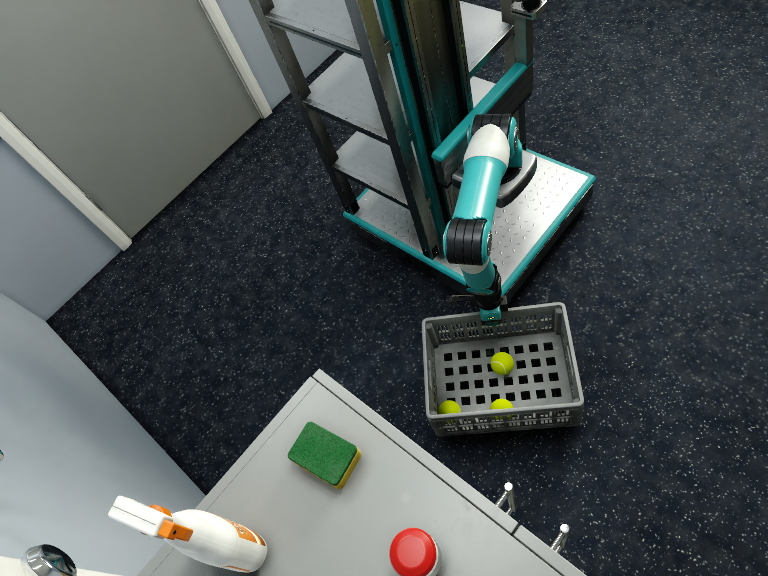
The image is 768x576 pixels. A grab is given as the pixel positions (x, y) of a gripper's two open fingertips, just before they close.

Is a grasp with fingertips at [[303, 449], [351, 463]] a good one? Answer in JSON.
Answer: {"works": false, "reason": "too_narrow"}

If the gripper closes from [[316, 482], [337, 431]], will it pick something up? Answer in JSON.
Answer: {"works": true}

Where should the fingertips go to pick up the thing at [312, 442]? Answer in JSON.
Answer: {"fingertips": [[311, 482], [341, 431]]}

